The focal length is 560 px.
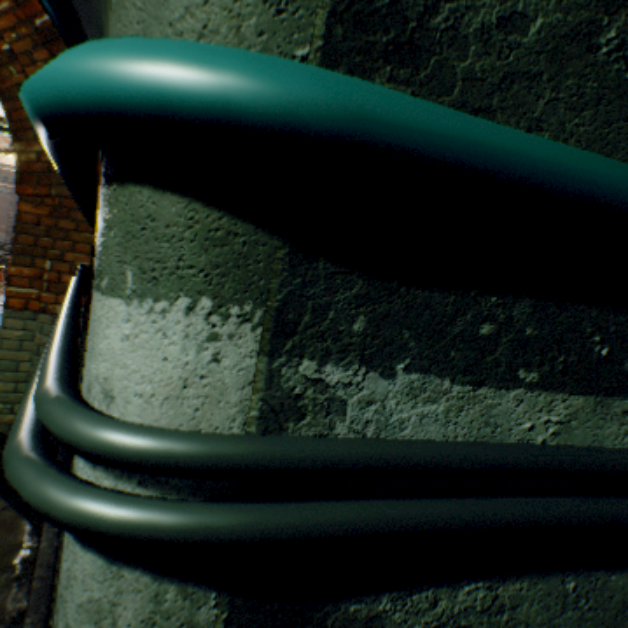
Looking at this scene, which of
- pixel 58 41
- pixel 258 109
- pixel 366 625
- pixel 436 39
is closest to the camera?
pixel 258 109

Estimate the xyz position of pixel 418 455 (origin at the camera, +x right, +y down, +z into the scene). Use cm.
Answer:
(17, 23, 91)

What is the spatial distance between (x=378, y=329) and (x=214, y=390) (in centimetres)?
27

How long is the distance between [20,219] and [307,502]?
507 centimetres

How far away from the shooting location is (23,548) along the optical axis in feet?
12.0

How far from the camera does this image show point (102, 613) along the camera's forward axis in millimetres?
898

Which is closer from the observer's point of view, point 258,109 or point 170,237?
point 258,109

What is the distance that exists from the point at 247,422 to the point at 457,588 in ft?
1.72

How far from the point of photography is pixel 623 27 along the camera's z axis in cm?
93

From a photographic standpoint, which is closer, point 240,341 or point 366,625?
point 240,341

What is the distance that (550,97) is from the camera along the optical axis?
3.02 feet

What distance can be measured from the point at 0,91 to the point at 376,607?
17.5ft

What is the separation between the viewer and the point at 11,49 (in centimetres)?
487

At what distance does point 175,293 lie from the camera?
0.83 meters

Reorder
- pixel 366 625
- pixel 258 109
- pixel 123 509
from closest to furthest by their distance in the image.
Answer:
pixel 258 109
pixel 123 509
pixel 366 625

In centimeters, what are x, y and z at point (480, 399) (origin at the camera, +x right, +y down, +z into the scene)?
(30, 15, 99)

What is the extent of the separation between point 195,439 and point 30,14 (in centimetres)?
522

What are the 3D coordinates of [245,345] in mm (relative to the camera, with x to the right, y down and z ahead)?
(-98, 46, 854)

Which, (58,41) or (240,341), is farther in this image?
(58,41)

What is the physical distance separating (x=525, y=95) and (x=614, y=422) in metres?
0.67

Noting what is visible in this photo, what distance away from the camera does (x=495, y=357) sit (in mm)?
985

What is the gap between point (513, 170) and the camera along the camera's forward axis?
2.57 feet

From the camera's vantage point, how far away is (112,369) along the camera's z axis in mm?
878
